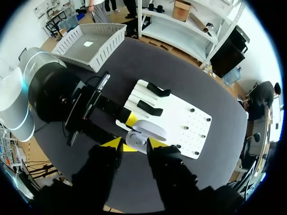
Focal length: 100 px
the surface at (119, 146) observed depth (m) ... 0.09
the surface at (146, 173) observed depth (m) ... 0.23
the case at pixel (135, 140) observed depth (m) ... 0.12
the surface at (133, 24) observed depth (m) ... 1.18
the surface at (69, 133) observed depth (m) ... 0.26
